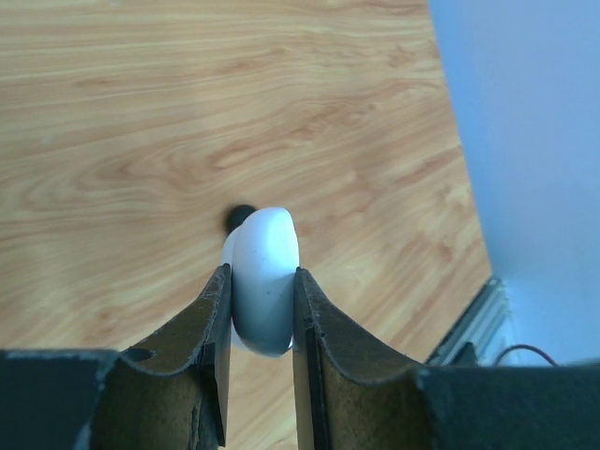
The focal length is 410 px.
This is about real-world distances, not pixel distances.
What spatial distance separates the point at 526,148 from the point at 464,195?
4.97 inches

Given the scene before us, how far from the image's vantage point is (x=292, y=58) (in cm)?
45.5

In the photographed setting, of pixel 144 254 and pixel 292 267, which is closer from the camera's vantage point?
pixel 292 267

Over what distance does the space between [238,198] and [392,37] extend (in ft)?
1.33

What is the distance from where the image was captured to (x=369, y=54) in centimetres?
57.2

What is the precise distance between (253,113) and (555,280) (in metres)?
0.68

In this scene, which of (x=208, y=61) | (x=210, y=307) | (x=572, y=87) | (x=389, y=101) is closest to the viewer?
(x=210, y=307)

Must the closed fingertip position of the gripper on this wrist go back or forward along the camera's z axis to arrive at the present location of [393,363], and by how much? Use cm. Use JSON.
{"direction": "back", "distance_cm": 7.4}

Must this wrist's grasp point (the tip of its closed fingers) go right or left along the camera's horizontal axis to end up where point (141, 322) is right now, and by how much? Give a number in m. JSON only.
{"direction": "left", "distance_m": 0.109}

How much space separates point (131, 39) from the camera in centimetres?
31.6

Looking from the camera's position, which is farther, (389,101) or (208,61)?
(389,101)

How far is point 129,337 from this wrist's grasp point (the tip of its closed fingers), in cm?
19.5

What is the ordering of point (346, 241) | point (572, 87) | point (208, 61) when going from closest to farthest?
point (208, 61) < point (346, 241) < point (572, 87)

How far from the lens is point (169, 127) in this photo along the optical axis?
33.4 centimetres

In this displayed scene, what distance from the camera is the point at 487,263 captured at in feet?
2.66

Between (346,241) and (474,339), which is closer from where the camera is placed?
(346,241)

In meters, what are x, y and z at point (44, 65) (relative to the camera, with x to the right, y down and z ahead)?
(-0.177, -0.111, 0.267)

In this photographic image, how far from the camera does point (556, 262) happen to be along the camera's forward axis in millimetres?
771

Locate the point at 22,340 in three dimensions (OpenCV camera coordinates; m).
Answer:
(-0.177, 0.074, 0.243)

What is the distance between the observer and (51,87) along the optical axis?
0.27m

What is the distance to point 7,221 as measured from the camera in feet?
0.80

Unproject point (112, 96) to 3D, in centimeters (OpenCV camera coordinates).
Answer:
(-14.4, -9.9, 30.0)

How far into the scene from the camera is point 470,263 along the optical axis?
752 mm

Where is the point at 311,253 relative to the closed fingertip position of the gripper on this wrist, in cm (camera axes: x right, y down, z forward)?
(2.5, 1.3, 29.9)

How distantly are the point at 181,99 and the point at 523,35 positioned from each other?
603 millimetres

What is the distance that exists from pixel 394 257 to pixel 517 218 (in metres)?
0.35
